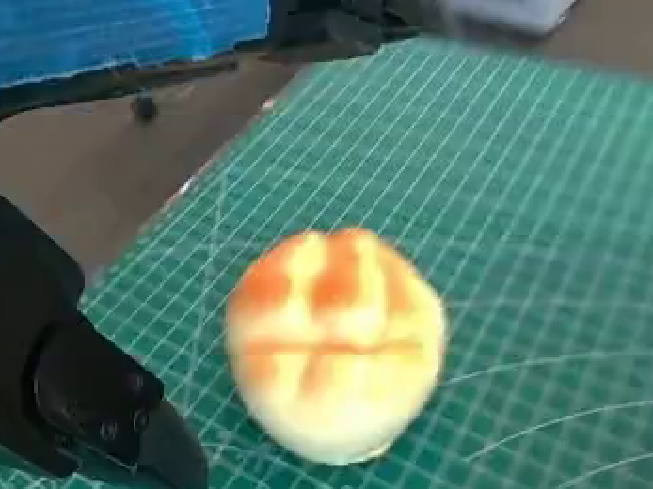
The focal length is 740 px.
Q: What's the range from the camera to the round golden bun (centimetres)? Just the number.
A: 23.3
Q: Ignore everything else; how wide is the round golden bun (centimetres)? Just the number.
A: 7.6
